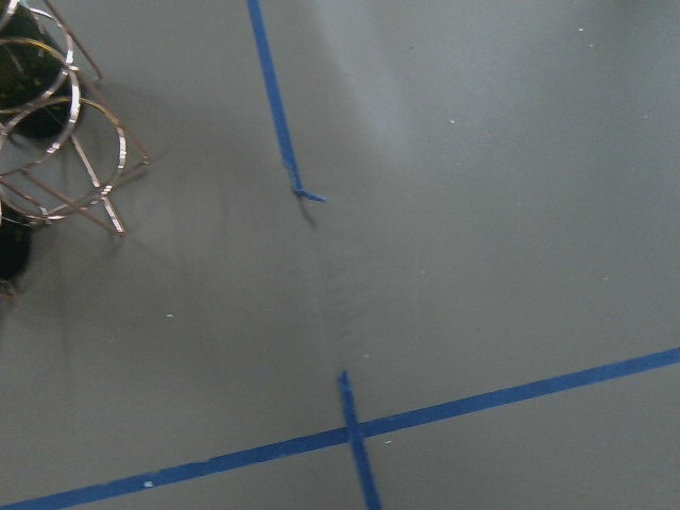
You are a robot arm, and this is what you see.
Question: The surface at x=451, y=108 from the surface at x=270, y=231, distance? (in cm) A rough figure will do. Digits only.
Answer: 17

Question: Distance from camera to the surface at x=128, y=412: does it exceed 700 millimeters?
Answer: Nope

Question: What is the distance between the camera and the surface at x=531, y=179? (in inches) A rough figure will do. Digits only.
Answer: 15

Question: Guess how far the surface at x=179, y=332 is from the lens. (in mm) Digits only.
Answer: 345

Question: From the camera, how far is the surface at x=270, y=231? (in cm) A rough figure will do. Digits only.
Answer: 37

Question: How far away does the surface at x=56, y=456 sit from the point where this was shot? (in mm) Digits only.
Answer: 323

